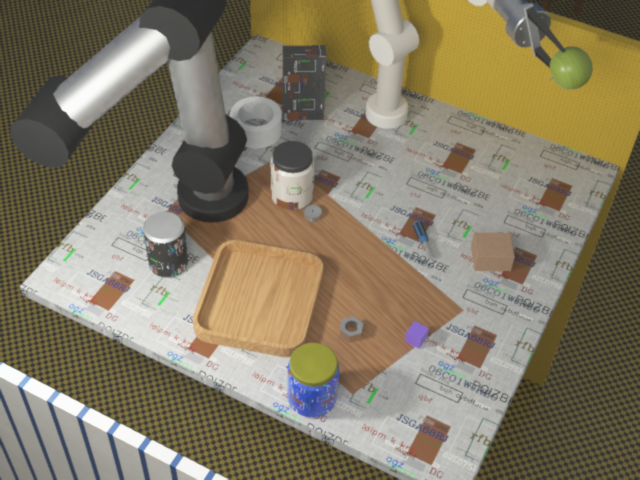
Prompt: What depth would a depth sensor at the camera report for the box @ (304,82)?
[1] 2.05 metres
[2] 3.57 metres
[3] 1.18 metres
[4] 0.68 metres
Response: 1

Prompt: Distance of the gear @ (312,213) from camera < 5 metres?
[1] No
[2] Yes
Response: 2

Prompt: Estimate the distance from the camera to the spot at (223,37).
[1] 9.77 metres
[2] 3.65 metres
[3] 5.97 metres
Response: 2

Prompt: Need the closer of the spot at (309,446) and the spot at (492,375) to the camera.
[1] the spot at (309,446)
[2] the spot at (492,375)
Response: 2

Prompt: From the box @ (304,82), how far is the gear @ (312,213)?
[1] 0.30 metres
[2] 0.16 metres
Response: 1

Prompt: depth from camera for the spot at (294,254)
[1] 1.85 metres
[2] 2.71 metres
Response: 1

